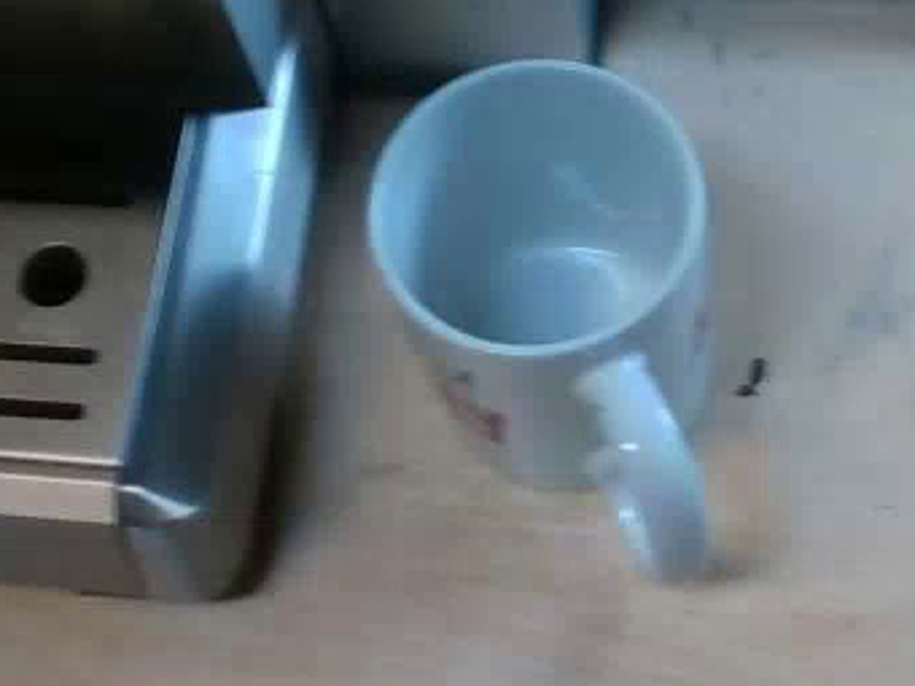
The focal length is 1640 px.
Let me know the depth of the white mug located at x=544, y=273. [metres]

about 0.479 metres

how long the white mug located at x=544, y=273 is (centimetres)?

about 11.6 centimetres

